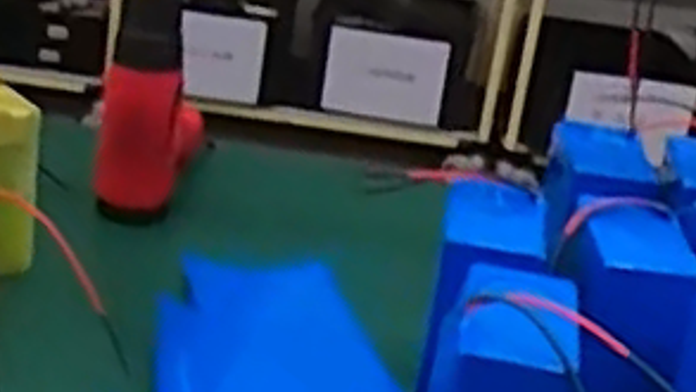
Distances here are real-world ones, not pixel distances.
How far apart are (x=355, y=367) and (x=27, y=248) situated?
29.9cm

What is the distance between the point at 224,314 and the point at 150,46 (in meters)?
0.265

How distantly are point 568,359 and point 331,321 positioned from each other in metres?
0.421

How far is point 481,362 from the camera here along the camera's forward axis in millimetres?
811

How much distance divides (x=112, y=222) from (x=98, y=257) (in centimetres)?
3.7

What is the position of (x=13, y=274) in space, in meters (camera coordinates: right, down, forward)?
(-0.261, 0.061, 1.043)

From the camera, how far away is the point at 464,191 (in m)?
1.038

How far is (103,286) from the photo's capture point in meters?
1.249

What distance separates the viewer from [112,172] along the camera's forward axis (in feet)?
4.064

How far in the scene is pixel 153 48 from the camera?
120.1 cm

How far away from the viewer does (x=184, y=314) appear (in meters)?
1.037

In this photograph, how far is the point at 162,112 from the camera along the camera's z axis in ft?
4.115

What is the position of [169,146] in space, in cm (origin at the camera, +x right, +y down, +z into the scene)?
(-17.0, -4.8, 129.0)

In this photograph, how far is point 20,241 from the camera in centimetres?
105.3

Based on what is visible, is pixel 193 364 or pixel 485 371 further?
pixel 193 364

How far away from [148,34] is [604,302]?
47.2cm

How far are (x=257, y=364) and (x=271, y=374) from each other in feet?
0.061

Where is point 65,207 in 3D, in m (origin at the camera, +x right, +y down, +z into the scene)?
(-0.275, 0.011, 1.306)

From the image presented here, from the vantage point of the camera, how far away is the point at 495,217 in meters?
1.008
